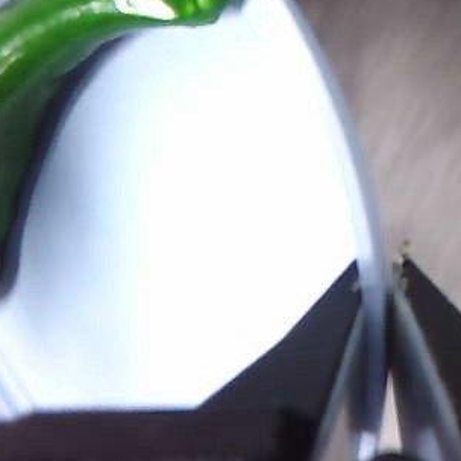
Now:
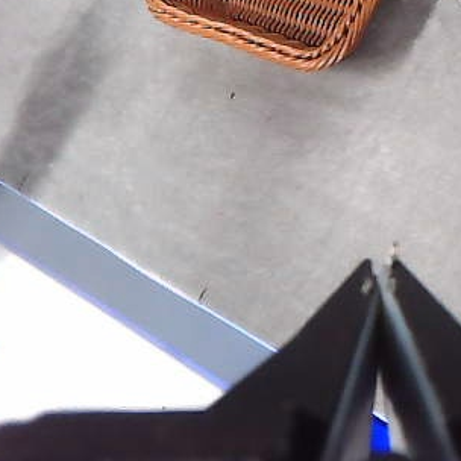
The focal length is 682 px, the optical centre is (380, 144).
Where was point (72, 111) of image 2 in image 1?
out of view
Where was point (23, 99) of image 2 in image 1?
out of view
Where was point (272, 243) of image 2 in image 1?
hidden
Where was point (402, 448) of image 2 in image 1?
on the gripper
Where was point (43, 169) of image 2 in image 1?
out of view
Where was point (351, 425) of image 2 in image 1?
on the gripper
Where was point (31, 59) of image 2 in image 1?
out of view
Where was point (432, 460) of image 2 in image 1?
on the gripper
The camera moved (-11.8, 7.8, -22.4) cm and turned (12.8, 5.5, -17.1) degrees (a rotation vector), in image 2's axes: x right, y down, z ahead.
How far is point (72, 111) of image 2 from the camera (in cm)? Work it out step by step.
In image 1: out of view, so can't triangulate
Estimated depth: about 61.3 cm
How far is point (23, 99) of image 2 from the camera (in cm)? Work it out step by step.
In image 1: out of view, so can't triangulate
Estimated depth: about 64.1 cm
